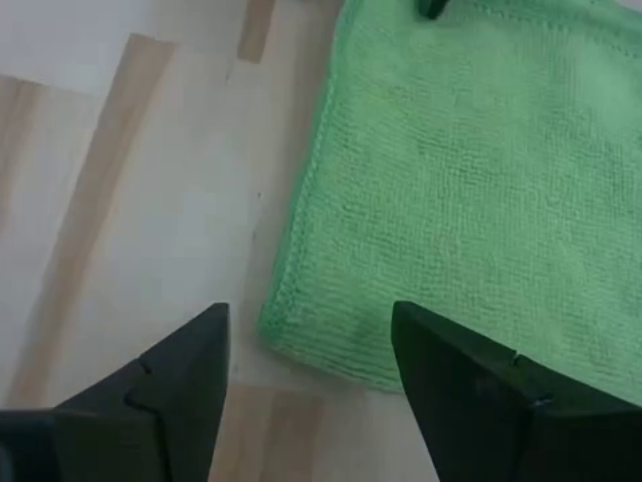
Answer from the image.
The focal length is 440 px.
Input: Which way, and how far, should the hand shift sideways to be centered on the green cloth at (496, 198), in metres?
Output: Right by 0.063 m.
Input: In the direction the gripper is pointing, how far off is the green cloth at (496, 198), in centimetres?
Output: Roughly 4.2 cm.
